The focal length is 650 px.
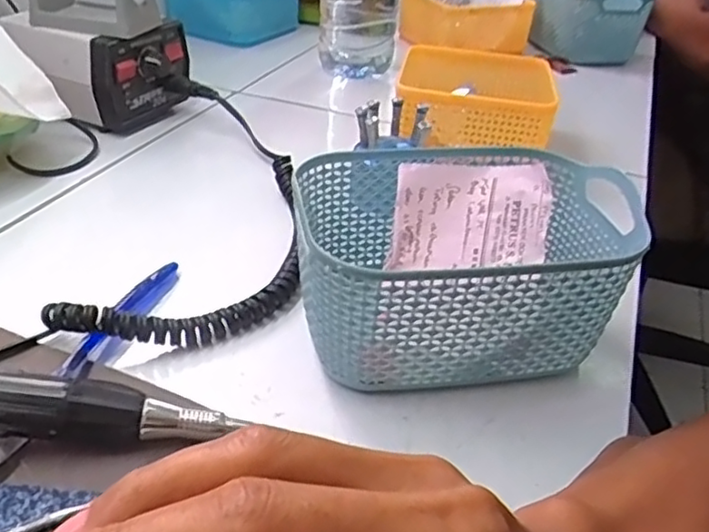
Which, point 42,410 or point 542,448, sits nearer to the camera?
point 42,410

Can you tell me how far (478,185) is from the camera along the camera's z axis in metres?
0.34

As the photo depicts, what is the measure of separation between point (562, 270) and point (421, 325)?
0.218 ft

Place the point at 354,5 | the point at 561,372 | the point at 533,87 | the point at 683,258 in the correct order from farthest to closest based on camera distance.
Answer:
the point at 683,258
the point at 354,5
the point at 533,87
the point at 561,372

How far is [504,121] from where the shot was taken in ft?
1.72

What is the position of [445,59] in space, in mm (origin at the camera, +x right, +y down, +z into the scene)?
(85, -195, 620)

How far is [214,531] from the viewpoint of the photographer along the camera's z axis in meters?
0.12

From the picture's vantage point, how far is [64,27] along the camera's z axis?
529 millimetres

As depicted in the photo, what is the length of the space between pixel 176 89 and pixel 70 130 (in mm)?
107

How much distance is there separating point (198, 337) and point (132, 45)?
1.001 ft

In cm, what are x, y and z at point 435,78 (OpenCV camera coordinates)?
(7.9, -18.4, 64.4)

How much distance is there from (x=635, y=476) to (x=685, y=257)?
0.96 meters

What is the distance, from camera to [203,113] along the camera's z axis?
0.58m

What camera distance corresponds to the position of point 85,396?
27.6 centimetres

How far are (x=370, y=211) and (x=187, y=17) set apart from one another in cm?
56.6

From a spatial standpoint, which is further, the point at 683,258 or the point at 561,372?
the point at 683,258

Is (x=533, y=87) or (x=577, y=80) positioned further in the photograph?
(x=577, y=80)

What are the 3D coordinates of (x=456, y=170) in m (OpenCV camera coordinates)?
(0.054, -0.051, 0.347)

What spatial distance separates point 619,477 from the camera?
0.25 meters

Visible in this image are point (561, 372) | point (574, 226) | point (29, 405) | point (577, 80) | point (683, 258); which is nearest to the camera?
point (29, 405)

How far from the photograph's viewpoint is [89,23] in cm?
52.2

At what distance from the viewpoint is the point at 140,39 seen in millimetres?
541

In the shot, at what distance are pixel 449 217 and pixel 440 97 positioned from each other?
20.9 centimetres
